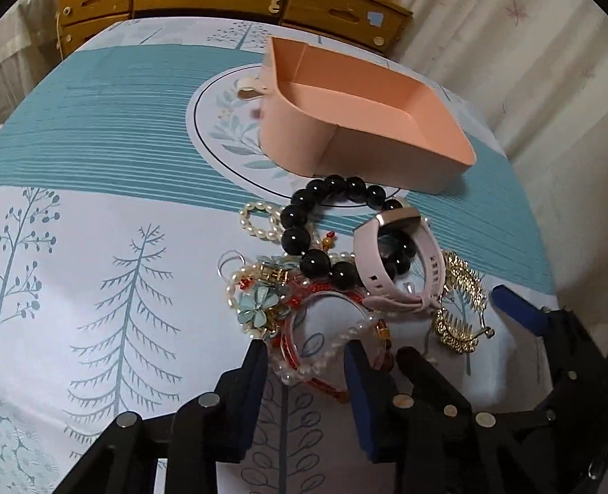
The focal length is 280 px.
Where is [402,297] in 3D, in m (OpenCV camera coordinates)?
(0.049, 0.024, 0.130)

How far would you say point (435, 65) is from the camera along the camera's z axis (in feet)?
1.531

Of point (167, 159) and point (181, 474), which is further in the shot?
point (167, 159)

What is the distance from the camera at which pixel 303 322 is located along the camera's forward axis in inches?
5.54

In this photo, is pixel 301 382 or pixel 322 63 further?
pixel 322 63

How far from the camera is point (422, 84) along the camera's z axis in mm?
241

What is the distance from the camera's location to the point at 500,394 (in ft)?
0.511

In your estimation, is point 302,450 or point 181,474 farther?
point 302,450

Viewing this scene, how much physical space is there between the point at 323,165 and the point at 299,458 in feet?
0.565

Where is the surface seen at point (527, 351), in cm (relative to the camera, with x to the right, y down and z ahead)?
(21.0, 8.9, 18.5)

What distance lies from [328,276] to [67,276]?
145mm

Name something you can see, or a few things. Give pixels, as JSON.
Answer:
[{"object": "pearl-and-red bracelet", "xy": [326, 356]}]

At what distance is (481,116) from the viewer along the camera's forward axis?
399mm

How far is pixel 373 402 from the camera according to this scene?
0.075 m

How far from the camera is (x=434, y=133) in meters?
0.249

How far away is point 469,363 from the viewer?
0.160 meters

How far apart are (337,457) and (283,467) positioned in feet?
0.095

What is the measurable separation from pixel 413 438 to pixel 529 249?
31.6cm
